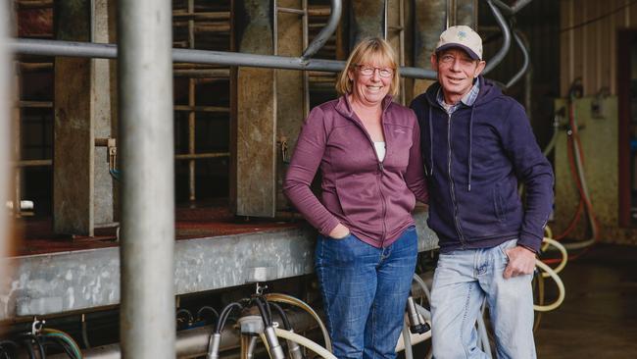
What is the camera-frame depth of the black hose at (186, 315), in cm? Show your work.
Edge pixels: (177, 316), (193, 316)
True size across the view ≈ 8.6 cm
Apparent size = 193 - 177 = 16 px
Focal length ≈ 920 px
Depth = focal length × true size / apparent size = 920 × 8.6 / 16 = 494.5 cm
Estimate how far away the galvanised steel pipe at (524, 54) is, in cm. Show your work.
Edge pixels: (516, 31), (508, 88)
True size across the view ≈ 38.7 cm
Apparent size = √((516 - 508)² + (88 - 31)²) = 58 px
Depth = focal length × true size / apparent size = 920 × 38.7 / 58 = 613.9 cm
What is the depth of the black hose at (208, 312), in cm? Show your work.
Edge pixels: (197, 311), (219, 314)
True size across the view ≈ 12.1 cm
Apparent size = √((219 - 197)² + (314 - 311)²) = 22 px
Depth = focal length × true size / apparent size = 920 × 12.1 / 22 = 506.0 cm
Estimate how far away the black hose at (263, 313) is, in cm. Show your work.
Edge pixels: (256, 295), (271, 326)
True size across the view ≈ 16.0 cm
Apparent size = √((271 - 256)² + (326 - 295)²) = 34 px
Depth = focal length × true size / apparent size = 920 × 16.0 / 34 = 432.9 cm
